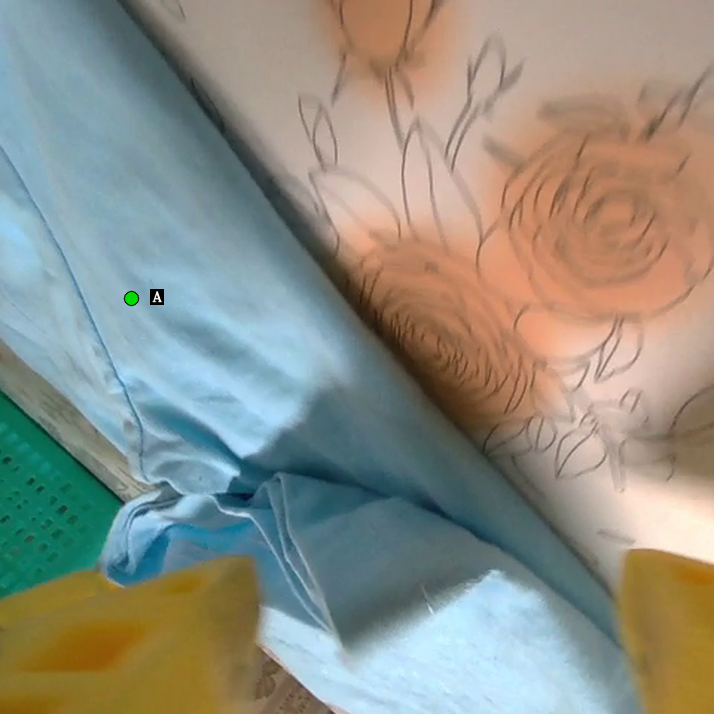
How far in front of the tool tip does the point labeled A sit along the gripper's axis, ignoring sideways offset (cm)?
5.8 centimeters.

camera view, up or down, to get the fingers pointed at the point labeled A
Up.

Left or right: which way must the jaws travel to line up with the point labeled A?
Left.

